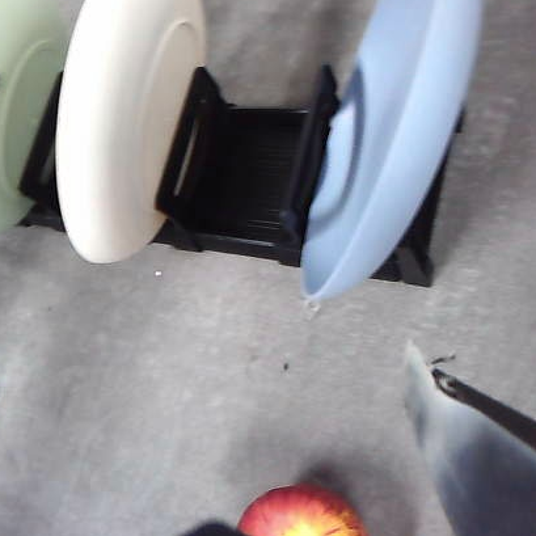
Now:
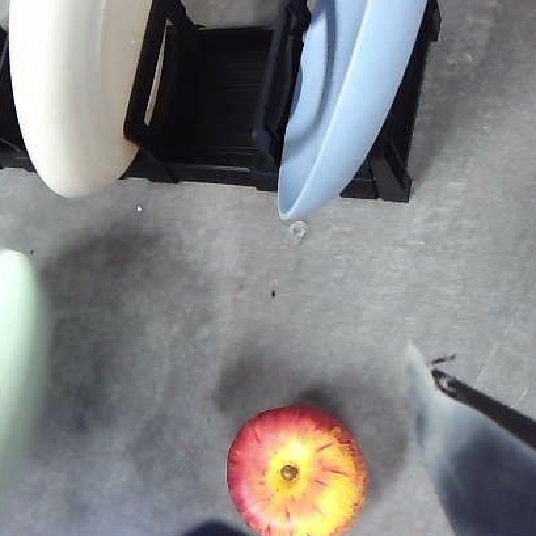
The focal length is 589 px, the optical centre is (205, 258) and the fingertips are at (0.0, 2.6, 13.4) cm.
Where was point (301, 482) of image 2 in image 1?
out of view
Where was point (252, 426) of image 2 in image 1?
[260, 505]
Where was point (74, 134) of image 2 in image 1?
[108, 204]
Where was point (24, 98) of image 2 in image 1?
[66, 169]
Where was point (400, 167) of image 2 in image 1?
[422, 251]
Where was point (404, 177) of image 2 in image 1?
[426, 262]
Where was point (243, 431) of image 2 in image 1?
[251, 509]
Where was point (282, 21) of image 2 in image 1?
[314, 107]
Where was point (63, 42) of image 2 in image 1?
[108, 121]
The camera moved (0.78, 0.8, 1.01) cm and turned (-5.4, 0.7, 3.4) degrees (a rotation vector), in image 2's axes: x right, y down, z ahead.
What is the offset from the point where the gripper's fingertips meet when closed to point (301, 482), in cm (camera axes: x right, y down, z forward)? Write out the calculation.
In image 1: out of view, so can't triangulate
Estimated depth: about 29.3 cm
Right of the camera = (x - centre x) * depth / focal length = (301 - 205) * 29.3 / 589 = 4.8 cm
Down from the camera = (y - centre y) * depth / focal length = (482 - 258) * 29.3 / 589 = 11.1 cm
Offset = (right, down, depth) - fingertips = (4.8, 11.1, 29.3) - (0.0, 2.6, 13.4) = (4.8, 8.5, 15.9) cm
Between the fingers? no
